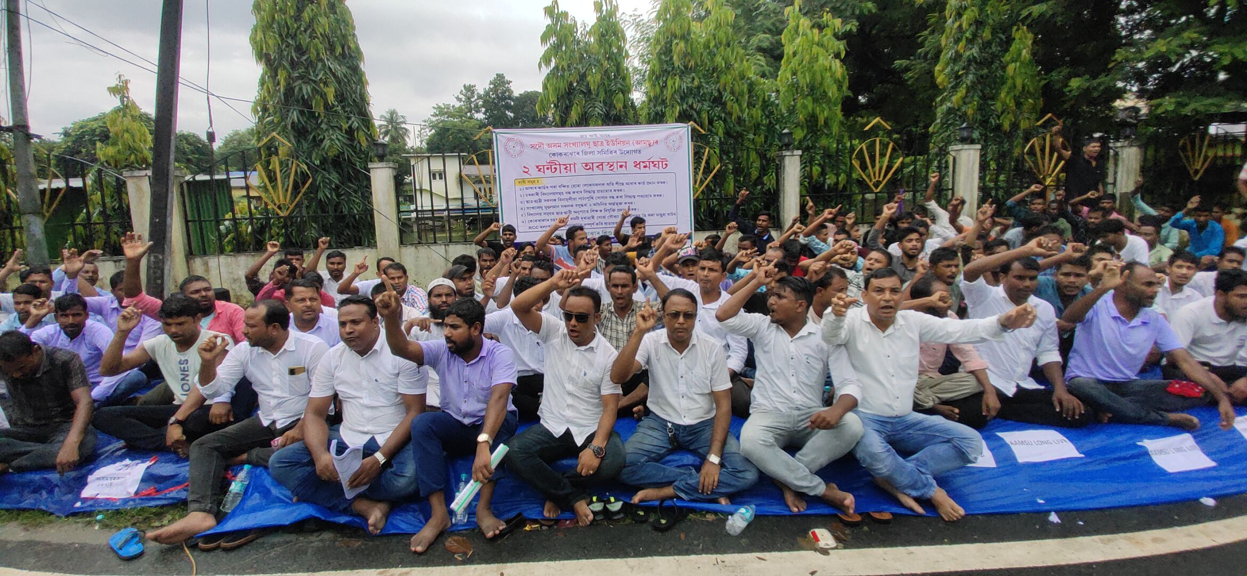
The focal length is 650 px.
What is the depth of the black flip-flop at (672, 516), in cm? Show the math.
Opposite edges: (656, 514), (689, 514)
Real size ≈ 19.0 cm
Apparent size = 689 − 656 = 33 px
Depth = focal length × real size / apparent size = 650 × 19.0 / 33 = 374.2 cm
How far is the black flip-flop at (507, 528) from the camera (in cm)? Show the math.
Opposite edges: (488, 539), (524, 517)
Real size ≈ 23.4 cm
Apparent size = √((524 − 488)² + (539 − 517)²) = 42 px
Depth = focal length × real size / apparent size = 650 × 23.4 / 42 = 362.1 cm
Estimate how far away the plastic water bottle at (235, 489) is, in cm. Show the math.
Opposite edges: (248, 464), (225, 513)
Real size ≈ 31.9 cm
Apparent size = √((248 − 225)² + (513 − 464)²) = 54 px
Depth = focal length × real size / apparent size = 650 × 31.9 / 54 = 384.0 cm
